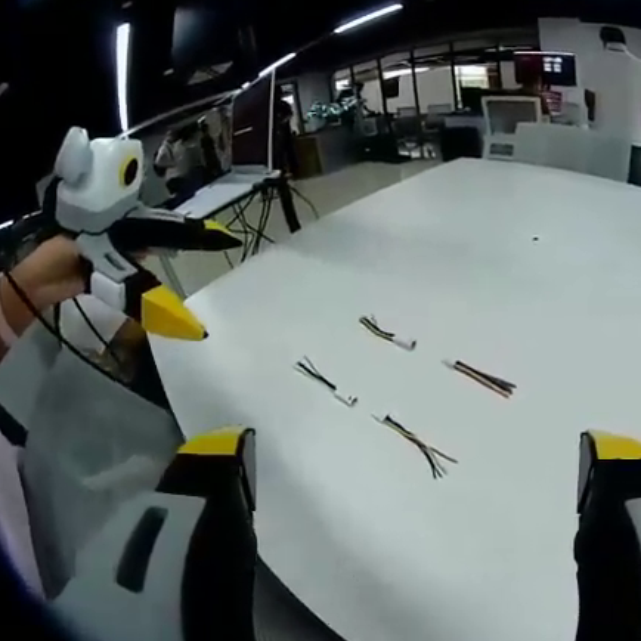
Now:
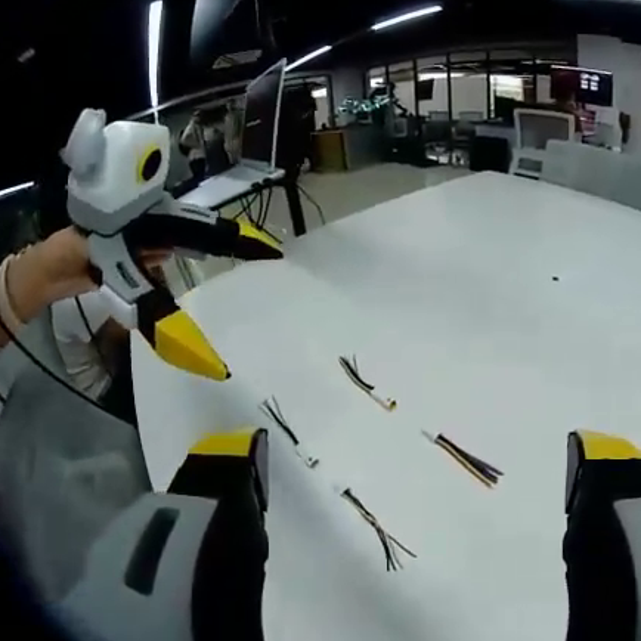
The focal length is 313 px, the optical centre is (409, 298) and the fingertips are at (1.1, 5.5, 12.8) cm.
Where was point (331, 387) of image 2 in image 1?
[356, 341]
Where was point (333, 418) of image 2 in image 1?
[363, 364]
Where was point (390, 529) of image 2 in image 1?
[430, 443]
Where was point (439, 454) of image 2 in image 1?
[458, 376]
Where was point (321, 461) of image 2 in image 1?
[359, 398]
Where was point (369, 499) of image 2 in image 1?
[406, 421]
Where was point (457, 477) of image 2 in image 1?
[476, 392]
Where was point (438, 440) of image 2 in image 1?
[456, 365]
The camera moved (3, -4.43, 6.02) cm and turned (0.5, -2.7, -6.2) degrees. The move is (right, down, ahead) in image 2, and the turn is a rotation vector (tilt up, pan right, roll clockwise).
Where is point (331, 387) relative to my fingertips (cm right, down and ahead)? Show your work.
Same point in image 1: (356, 341)
Lens distortion: too large to triangulate
Depth ≈ 30.6 cm
Right of the camera ≈ -8.0 cm
Down from the camera ≈ 9.2 cm
From the fingertips = (right, down, depth) − fingertips = (-8.0, 9.2, 30.6) − (1.1, 5.5, 12.8) = (-9.1, 3.7, 17.8) cm
Is that point where the fingertips would close? no
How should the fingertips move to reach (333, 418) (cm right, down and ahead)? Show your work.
Same point in image 1: (363, 364)
Lens distortion: too large to triangulate
Depth ≈ 27.4 cm
Right of the camera ≈ -7.2 cm
Down from the camera ≈ 11.4 cm
From the fingertips = (right, down, depth) − fingertips = (-7.2, 11.4, 27.4) − (1.1, 5.5, 12.8) = (-8.3, 5.9, 14.6) cm
Is that point where the fingertips would close? no
